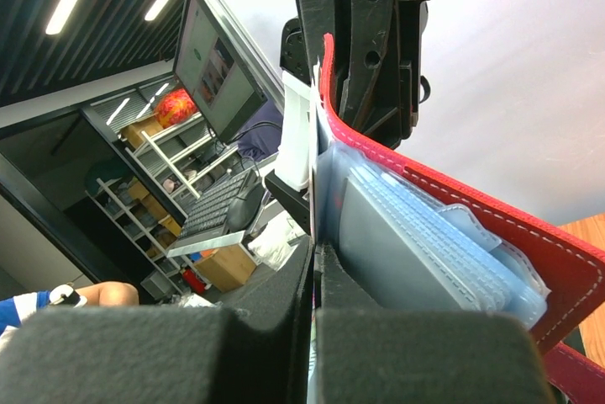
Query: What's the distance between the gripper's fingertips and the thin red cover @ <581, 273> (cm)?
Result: 9.1 cm
